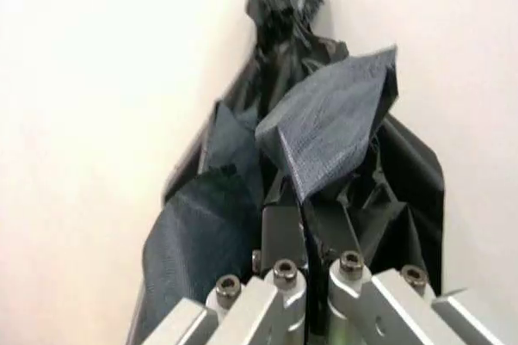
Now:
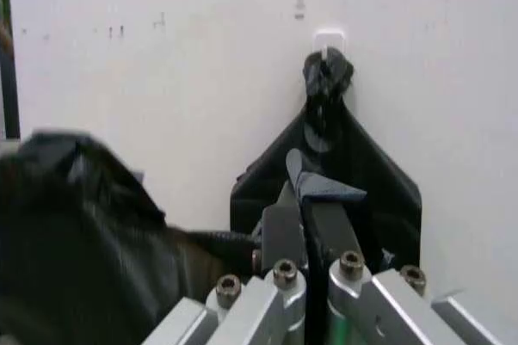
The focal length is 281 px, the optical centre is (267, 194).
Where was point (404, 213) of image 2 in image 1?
[416, 202]
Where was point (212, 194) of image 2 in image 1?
[150, 189]
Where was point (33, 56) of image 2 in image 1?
out of view
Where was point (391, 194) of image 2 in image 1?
[395, 173]
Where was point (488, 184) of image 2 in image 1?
out of view
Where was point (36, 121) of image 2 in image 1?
out of view
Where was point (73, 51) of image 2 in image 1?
out of view
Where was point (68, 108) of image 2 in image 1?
out of view
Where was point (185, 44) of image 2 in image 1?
out of view
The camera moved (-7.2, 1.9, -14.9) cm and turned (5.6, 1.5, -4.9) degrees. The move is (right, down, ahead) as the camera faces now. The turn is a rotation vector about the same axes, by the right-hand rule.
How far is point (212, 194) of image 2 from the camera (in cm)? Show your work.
In image 1: (150, 189)
Lens distortion: small
With the camera's turn undone = (150, 189) rotated by (-5.6, -1.5, 4.9) degrees = (141, 206)
Shift in x = 141 - 212 = -71 px
Pixels from centre = 141 - 267 = -126 px
Depth = (focal length * move right - pixels from centre * move ahead) / shift = (281 * (-7.2) - (-126) * (-14.9)) / (-71) = (-2023.2 - 1877.4) / (-71) = -3900.6 / (-71) = 54.9 cm
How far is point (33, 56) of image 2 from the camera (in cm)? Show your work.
In image 1: out of view, so can't triangulate
Estimated depth: about 65.6 cm
